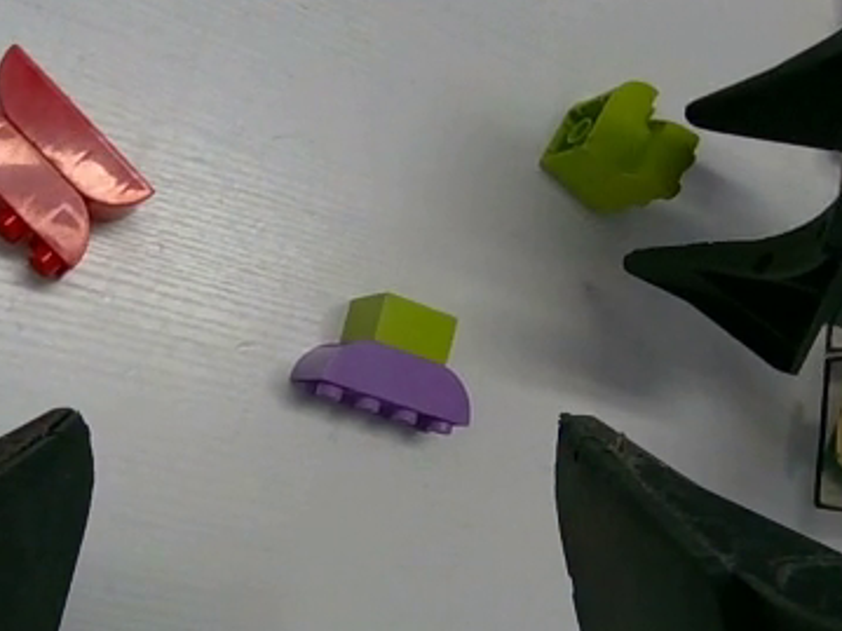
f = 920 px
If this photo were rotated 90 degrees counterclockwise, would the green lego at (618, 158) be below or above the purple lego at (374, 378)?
above
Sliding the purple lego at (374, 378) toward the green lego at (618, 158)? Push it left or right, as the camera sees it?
right
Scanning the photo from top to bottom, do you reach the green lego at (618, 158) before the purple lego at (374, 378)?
yes
